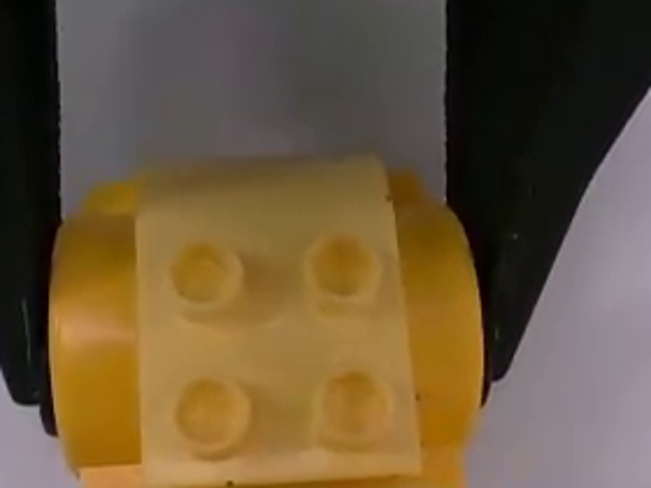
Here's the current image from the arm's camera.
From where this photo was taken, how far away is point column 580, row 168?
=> 11.0 centimetres.
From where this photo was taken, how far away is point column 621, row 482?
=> 13.8 centimetres.
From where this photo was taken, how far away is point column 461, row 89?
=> 13.3 centimetres.
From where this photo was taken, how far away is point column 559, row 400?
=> 14.3 centimetres.
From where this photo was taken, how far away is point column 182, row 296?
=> 10.2 centimetres.
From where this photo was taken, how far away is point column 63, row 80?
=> 16.0 centimetres.
